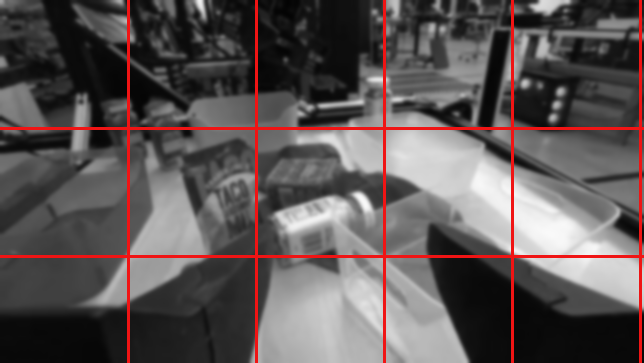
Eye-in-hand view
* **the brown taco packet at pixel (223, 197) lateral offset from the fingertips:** Left by 99 mm
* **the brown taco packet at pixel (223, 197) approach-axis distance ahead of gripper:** 174 mm
